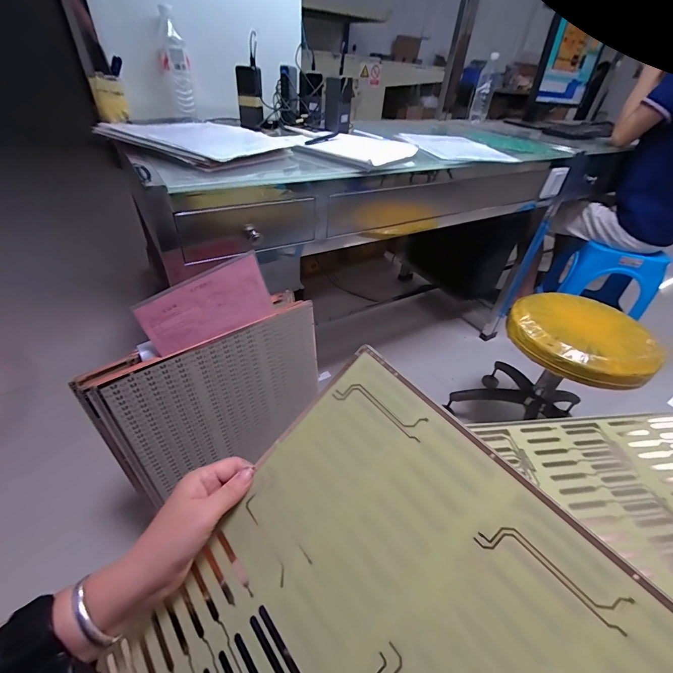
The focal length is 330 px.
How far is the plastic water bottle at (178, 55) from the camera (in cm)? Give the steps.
Edge pixels: (161, 4), (188, 120)
True span: about 30.5 cm
Apparent span = sqrt((188 - 161)^2 + (120 - 4)^2) = 119 px
Distance = focal length * true span / apparent span = 330 * 30.5 / 119 = 84.6 cm
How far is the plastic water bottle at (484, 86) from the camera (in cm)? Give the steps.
Edge pixels: (497, 51), (475, 121)
True span: about 29.6 cm
Apparent span = sqrt((497 - 475)^2 + (121 - 51)^2) = 73 px
Distance = focal length * true span / apparent span = 330 * 29.6 / 73 = 133.8 cm
